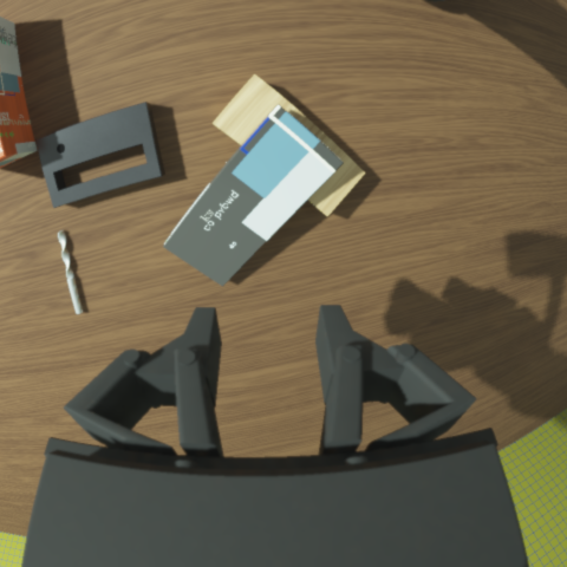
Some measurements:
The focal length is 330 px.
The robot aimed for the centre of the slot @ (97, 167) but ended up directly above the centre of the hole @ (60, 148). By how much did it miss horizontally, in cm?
2.6 centimeters
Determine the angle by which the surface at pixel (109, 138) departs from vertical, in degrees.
90 deg
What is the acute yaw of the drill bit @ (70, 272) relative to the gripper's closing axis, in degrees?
89 deg
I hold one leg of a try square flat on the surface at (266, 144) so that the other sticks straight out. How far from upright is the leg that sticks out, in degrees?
13 deg
